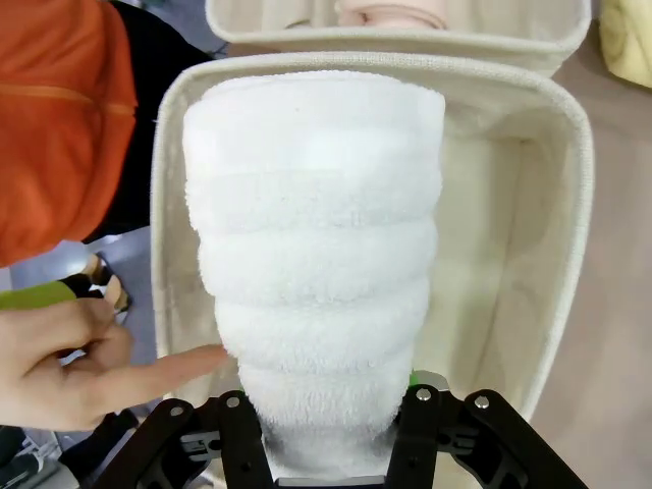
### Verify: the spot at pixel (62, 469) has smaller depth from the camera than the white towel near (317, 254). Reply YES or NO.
NO.

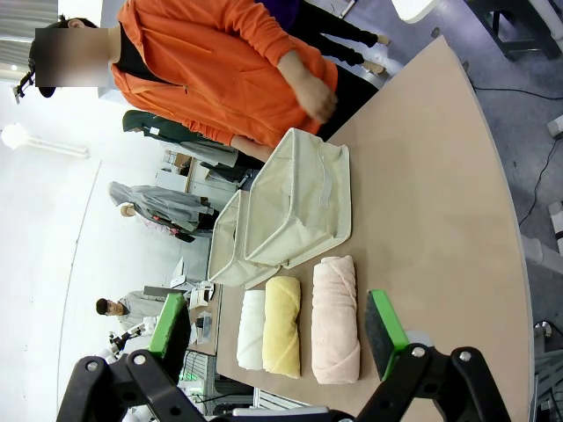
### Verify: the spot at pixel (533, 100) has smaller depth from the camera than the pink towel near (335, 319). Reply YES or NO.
NO.

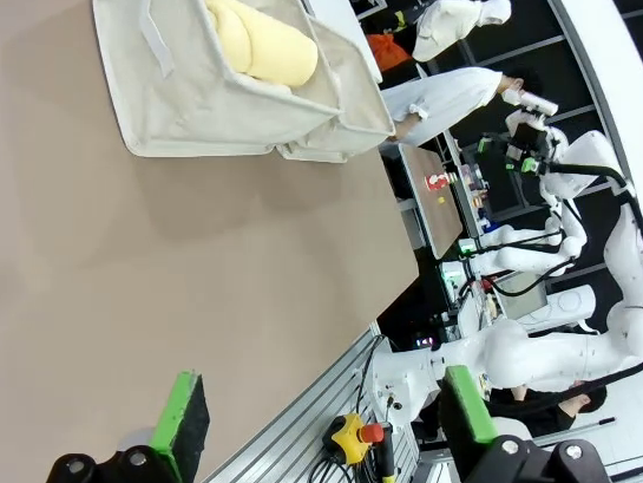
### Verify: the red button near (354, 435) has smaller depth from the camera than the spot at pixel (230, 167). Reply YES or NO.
NO.

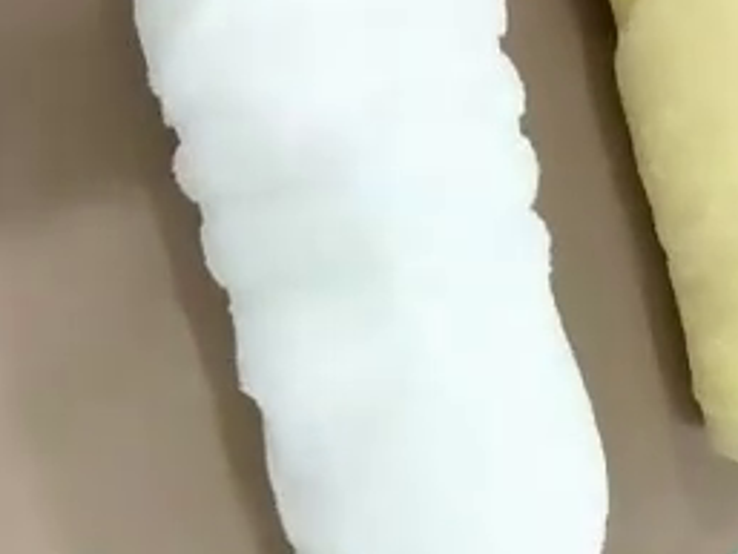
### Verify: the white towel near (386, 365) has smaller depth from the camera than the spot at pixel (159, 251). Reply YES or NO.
YES.

